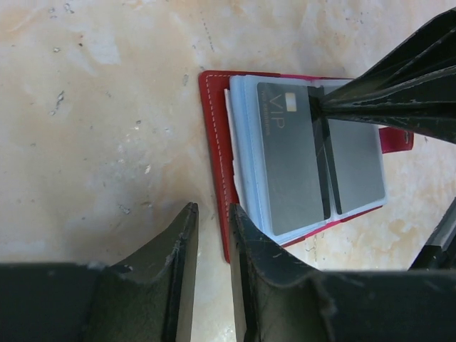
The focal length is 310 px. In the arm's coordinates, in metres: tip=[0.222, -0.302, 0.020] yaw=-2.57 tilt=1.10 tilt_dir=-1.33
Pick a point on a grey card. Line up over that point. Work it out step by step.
Grey card: at (296, 199)
Spot straight below the gripper: (201, 211)
Offset right in the picture ≈ 0.059 m
Offset up in the picture ≈ 0.007 m
Picture right, in the arm's axes = (cos(yaw), sin(yaw)) = (cos(-2.57), sin(-2.57)) = (-0.841, -0.541)
Picture up, in the arm's axes = (-sin(yaw), cos(yaw)) = (0.541, -0.841)
Move = offset right × picture right + offset up × picture up = 0.059 × (-0.841, -0.541) + 0.007 × (0.541, -0.841) = (-0.046, -0.038) m
New position = tip + move = (0.222, -0.302) + (-0.046, -0.038) = (0.176, -0.340) m
Distance to move = √((-0.046)² + (-0.038)²) = 0.060 m
Lined up before the move (within 0.02 m)? 0.060 ≥ 0.02, so no
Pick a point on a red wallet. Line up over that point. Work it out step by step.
Red wallet: at (397, 138)
Spot straight below the gripper: (201, 211)
Offset right in the picture ≈ 0.162 m
Offset up in the picture ≈ 0.055 m
Picture right, in the arm's axes = (cos(yaw), sin(yaw)) = (cos(-2.57), sin(-2.57)) = (-0.841, -0.541)
Picture up, in the arm's axes = (-sin(yaw), cos(yaw)) = (0.541, -0.841)
Move = offset right × picture right + offset up × picture up = 0.162 × (-0.841, -0.541) + 0.055 × (0.541, -0.841) = (-0.106, -0.134) m
New position = tip + move = (0.222, -0.302) + (-0.106, -0.134) = (0.116, -0.436) m
Distance to move = √((-0.106)² + (-0.134)²) = 0.171 m
Lined up before the move (within 0.02 m)? 0.171 ≥ 0.02, so no
